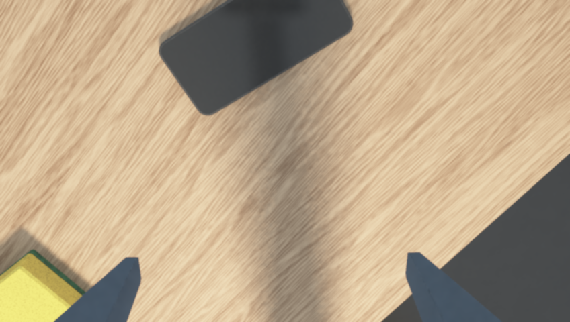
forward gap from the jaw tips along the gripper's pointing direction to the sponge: 266 millimeters.
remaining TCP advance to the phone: 292 millimeters.
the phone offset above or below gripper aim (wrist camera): 4 millimeters up.
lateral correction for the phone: 18 millimeters to the left.
